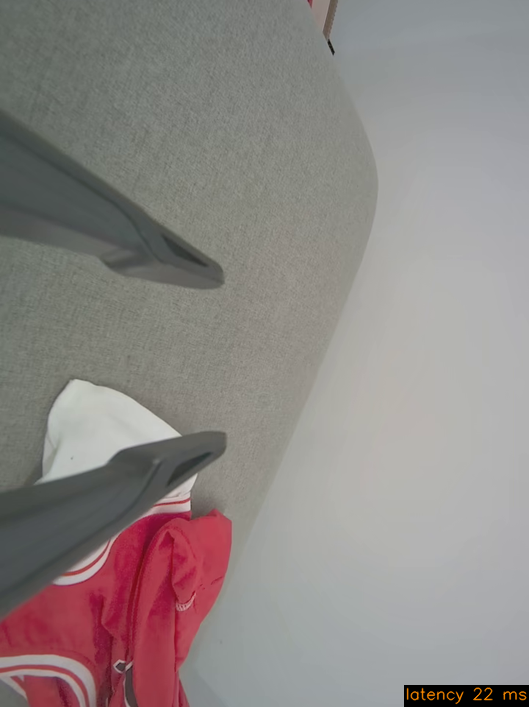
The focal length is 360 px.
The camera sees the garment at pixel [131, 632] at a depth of 247 millimetres.
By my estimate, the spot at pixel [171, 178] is 229 millimetres from the camera.
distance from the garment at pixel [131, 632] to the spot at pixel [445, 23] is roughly 990 millimetres
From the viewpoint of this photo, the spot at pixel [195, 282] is 98 millimetres away.
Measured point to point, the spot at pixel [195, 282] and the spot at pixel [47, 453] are 181 millimetres apart.
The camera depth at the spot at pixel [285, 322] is 366 millimetres.
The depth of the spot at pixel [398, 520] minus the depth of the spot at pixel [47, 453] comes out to 347 millimetres.
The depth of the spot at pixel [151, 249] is 82 millimetres.
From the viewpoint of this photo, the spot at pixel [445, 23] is 645 millimetres away.
